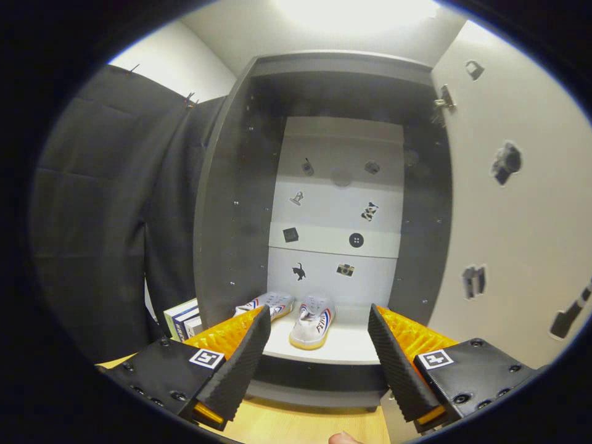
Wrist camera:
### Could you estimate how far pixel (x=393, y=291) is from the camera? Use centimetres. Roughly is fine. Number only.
45

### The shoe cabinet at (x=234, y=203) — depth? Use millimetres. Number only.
332

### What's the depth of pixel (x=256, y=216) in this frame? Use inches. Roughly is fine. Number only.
17

